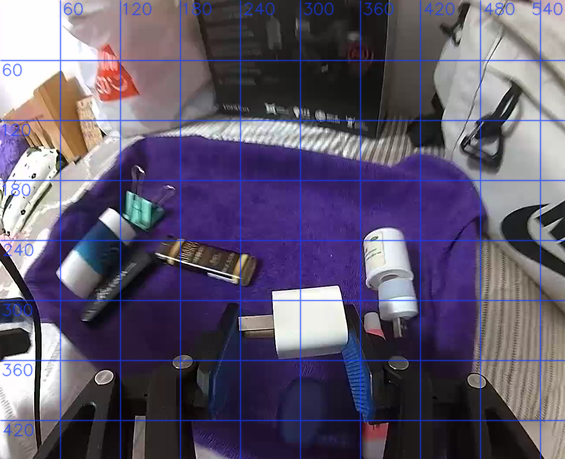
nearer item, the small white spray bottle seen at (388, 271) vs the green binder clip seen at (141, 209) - the small white spray bottle
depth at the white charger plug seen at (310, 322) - 98mm
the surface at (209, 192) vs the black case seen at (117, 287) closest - the black case seen at (117, 287)
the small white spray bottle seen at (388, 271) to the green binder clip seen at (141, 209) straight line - 207mm
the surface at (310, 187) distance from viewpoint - 216mm
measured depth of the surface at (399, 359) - 73mm
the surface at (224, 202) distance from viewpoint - 231mm
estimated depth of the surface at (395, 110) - 316mm
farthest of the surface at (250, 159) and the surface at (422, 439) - the surface at (250, 159)
